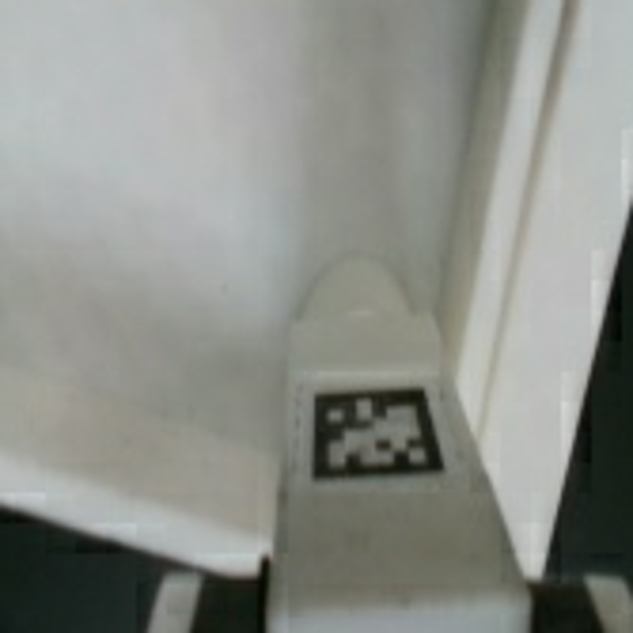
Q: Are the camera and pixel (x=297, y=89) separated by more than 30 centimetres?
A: Nope
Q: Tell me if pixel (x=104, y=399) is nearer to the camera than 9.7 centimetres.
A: Nope
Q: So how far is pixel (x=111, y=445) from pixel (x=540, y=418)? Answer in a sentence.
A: The segment joining pixel (x=111, y=445) and pixel (x=540, y=418) has a length of 9.8 centimetres.
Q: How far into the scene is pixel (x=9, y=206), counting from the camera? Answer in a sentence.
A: Looking through the camera, pixel (x=9, y=206) is about 14.8 centimetres away.
